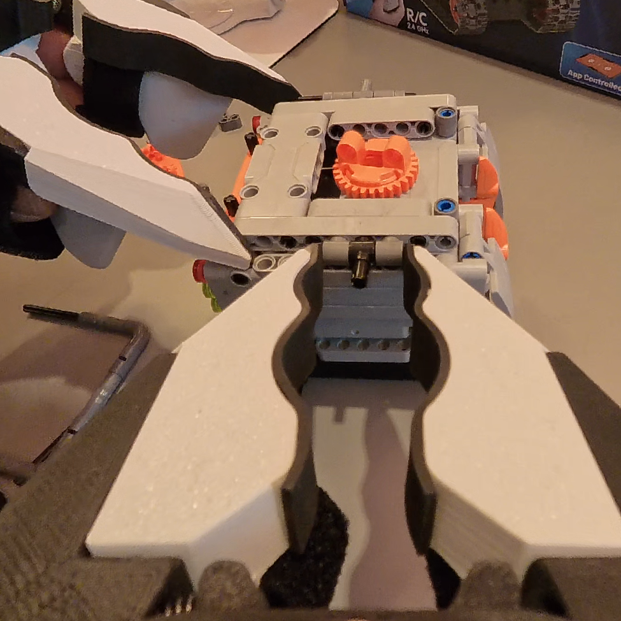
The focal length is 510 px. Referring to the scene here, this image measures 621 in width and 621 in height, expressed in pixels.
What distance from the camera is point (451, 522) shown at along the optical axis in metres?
0.069

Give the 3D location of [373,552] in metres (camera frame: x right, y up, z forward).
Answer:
(0.026, -0.092, 0.196)

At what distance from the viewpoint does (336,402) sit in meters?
0.237

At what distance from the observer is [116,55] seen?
0.202 metres

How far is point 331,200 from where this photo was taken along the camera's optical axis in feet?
0.538

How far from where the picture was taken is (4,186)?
16.6 cm

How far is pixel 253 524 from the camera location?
0.226 feet

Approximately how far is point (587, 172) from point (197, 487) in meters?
0.307

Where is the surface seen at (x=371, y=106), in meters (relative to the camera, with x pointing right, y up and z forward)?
(0.024, 0.076, 0.187)

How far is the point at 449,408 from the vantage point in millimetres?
80

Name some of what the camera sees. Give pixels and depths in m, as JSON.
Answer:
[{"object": "small dark pin", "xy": [358, 265], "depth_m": 0.149}]

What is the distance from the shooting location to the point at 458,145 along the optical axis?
6.89 inches

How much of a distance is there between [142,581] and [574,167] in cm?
32.2
